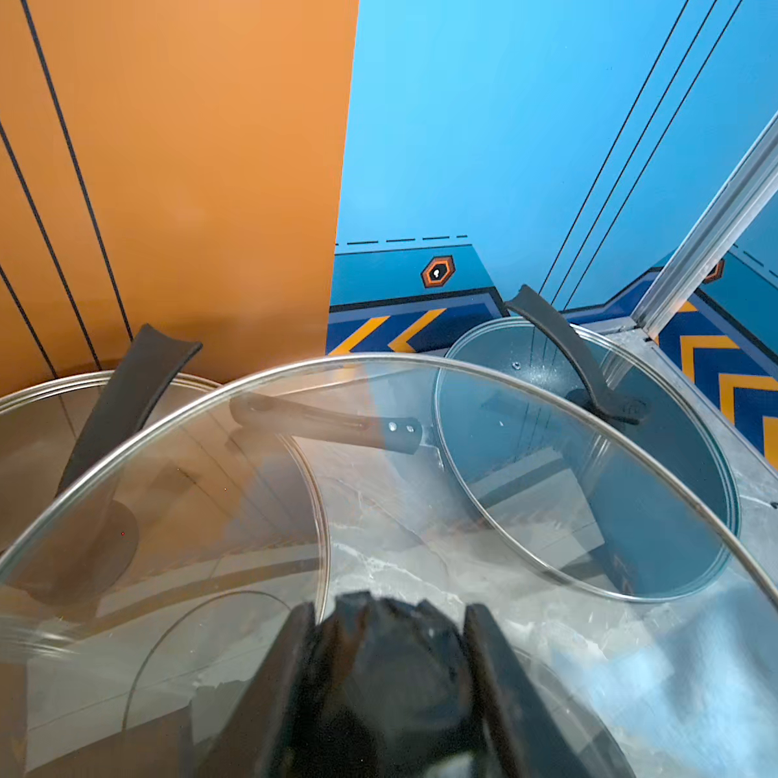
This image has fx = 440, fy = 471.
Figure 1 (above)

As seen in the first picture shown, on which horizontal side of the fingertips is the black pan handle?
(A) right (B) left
A
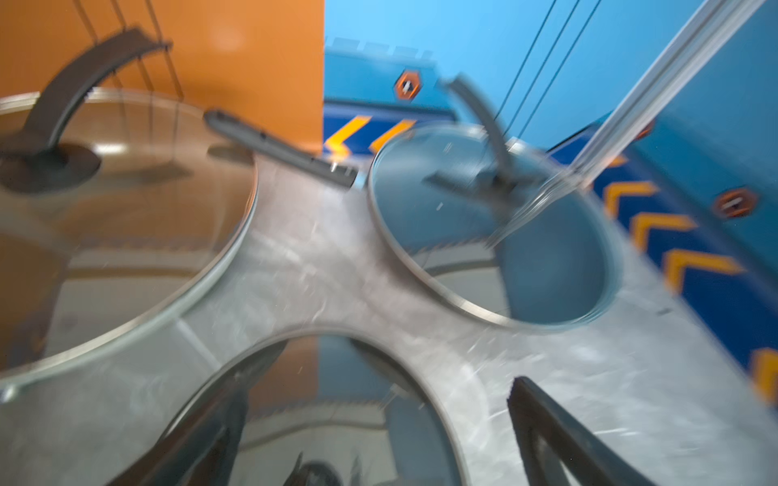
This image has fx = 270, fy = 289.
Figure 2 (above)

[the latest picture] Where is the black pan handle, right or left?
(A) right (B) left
B
